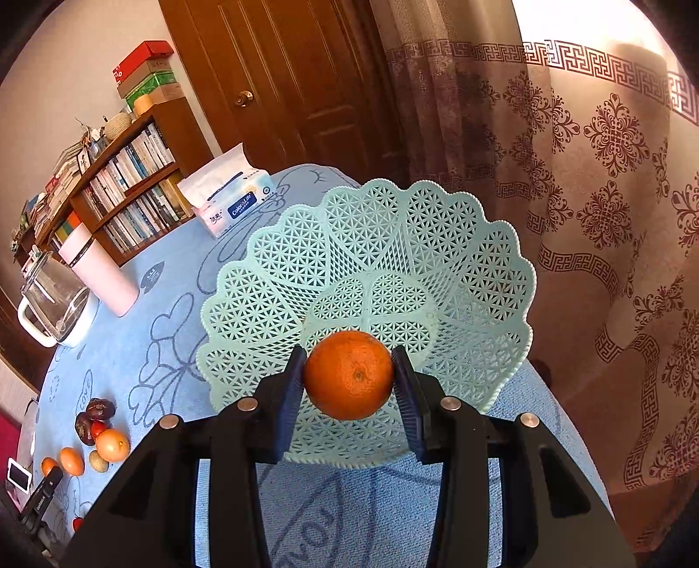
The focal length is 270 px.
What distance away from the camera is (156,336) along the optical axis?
0.842ft

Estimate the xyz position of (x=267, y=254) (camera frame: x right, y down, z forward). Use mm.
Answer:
(-69, -28, 224)

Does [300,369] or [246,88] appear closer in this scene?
[300,369]

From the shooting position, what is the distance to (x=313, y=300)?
225 mm

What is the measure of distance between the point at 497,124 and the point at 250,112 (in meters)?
0.926

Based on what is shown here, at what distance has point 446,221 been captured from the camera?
0.634ft

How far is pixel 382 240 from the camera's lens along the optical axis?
0.228 metres

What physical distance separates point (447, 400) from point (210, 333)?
0.154 m

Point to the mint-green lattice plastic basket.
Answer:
(280, 280)

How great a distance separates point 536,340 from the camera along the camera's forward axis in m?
0.582

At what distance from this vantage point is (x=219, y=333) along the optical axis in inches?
6.79

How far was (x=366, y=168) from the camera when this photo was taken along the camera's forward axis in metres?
1.097

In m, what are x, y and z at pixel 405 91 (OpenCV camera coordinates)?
(0.175, -0.580, 0.635)

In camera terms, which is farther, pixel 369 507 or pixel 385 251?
pixel 385 251

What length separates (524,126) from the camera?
483 mm

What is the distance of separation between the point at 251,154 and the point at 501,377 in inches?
47.94

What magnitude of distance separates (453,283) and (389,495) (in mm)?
146

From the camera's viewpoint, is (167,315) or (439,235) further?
(167,315)
